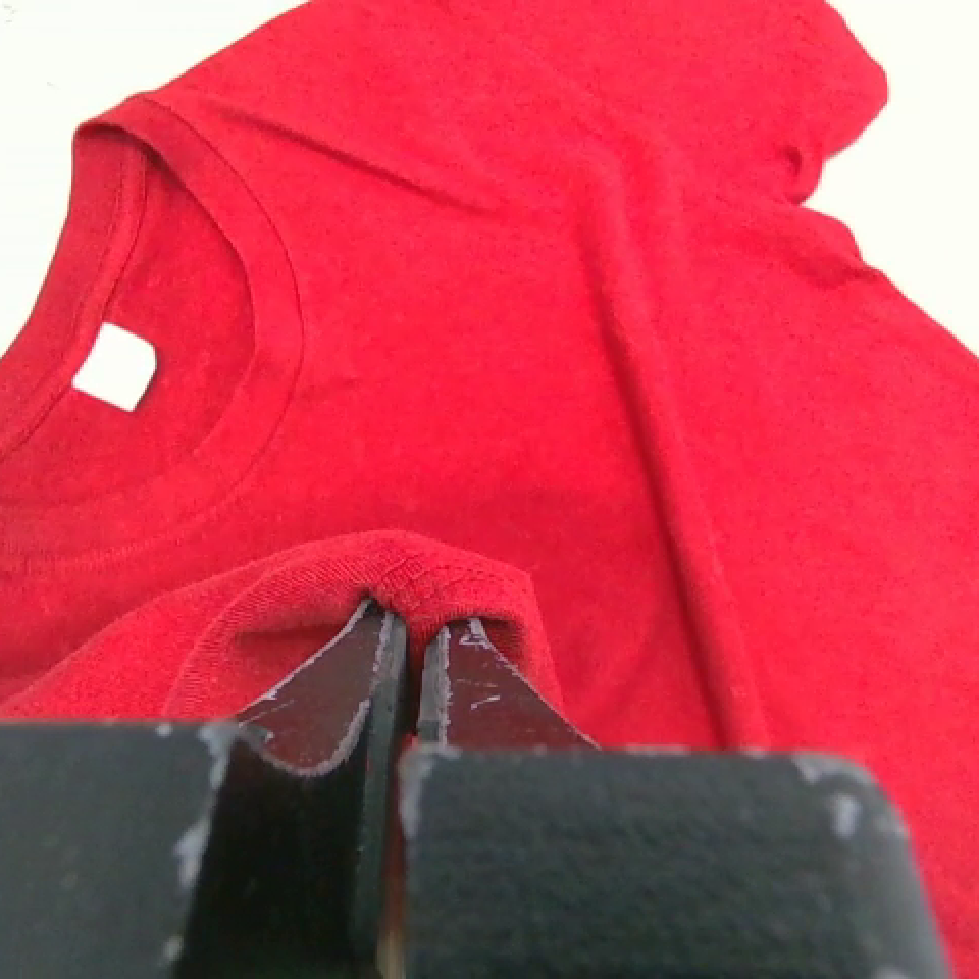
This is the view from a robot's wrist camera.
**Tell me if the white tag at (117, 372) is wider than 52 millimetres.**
nope

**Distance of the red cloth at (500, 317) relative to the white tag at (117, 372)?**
154 millimetres

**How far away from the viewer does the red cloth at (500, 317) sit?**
338 millimetres

